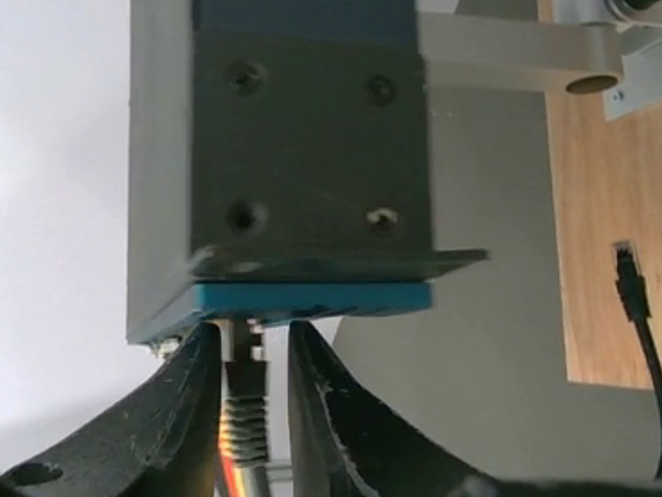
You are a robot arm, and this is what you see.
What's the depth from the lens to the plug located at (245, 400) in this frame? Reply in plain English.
14.7 centimetres from the camera.

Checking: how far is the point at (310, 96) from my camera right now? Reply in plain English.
About 12.3 centimetres from the camera.

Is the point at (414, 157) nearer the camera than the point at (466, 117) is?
Yes

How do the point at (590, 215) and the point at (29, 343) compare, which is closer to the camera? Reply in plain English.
Looks like the point at (590, 215).

